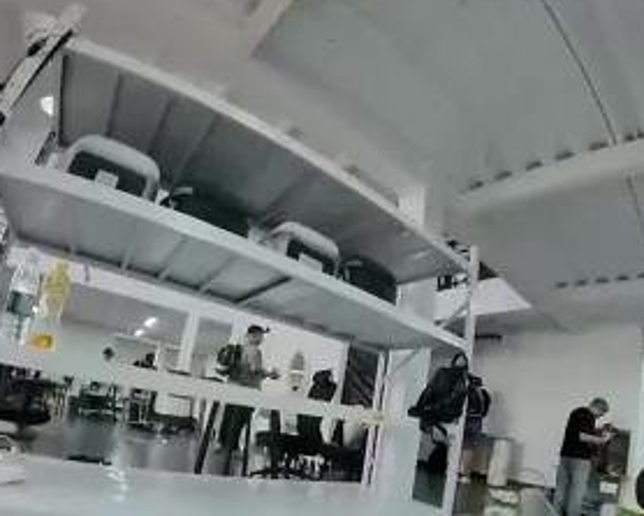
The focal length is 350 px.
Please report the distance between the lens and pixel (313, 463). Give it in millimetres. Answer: Estimated at 2889 millimetres.
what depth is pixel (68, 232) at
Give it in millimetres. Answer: Depth: 1158 millimetres.
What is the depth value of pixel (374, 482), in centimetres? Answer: 181.1 centimetres, roughly.
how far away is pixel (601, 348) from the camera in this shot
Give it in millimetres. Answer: Approximately 4050 millimetres.
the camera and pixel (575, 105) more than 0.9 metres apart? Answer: yes
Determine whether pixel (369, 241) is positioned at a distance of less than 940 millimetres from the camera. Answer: no
